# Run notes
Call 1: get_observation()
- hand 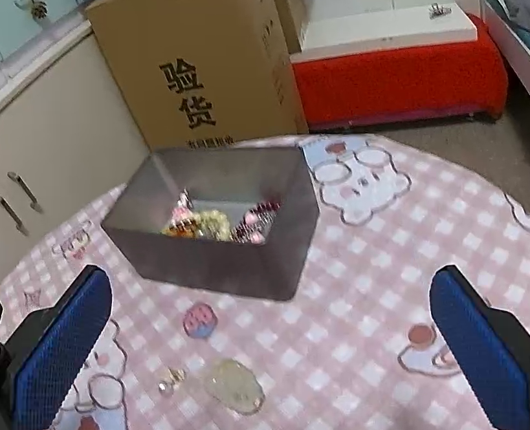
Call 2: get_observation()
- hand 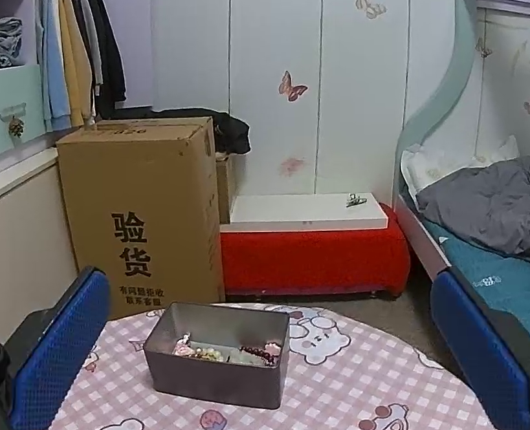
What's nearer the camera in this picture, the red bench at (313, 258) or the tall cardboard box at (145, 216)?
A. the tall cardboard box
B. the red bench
A. the tall cardboard box
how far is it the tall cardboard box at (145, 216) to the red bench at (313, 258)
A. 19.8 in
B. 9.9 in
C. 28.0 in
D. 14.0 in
C. 28.0 in
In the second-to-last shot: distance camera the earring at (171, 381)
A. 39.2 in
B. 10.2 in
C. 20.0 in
B. 10.2 in
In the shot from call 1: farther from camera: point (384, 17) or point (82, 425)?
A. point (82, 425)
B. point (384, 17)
B. point (384, 17)
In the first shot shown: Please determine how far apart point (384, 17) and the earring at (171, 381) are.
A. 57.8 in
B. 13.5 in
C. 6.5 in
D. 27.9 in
A. 57.8 in
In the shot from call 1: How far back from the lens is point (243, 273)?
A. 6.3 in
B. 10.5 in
B. 10.5 in
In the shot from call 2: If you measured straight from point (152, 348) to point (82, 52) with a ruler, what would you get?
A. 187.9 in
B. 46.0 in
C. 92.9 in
B. 46.0 in
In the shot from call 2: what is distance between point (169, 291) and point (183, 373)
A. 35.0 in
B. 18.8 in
A. 35.0 in
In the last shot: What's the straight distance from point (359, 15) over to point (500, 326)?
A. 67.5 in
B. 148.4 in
A. 67.5 in
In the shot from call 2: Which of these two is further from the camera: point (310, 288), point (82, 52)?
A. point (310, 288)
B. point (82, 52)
A. point (310, 288)
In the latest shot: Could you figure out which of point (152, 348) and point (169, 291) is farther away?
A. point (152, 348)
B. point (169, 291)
B. point (169, 291)
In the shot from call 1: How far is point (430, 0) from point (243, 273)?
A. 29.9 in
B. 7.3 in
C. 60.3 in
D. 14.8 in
C. 60.3 in
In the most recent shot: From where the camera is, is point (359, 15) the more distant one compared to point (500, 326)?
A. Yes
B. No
A. Yes
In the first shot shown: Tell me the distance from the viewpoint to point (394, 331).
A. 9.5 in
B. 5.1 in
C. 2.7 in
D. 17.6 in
A. 9.5 in
